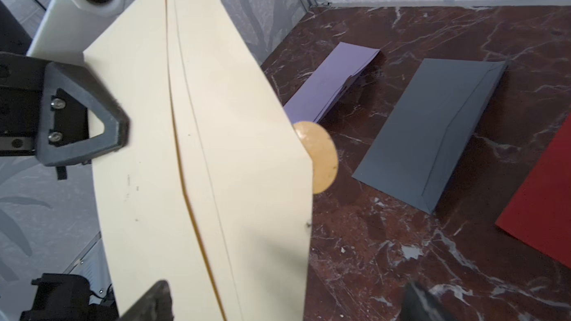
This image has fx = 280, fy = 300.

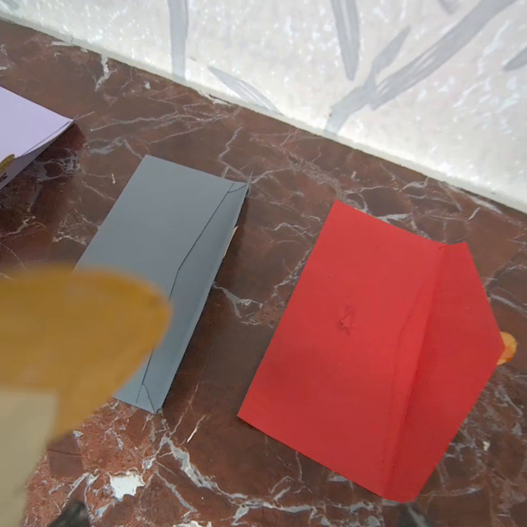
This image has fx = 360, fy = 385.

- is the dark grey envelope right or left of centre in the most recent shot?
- left
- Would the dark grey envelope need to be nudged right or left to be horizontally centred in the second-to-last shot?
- left
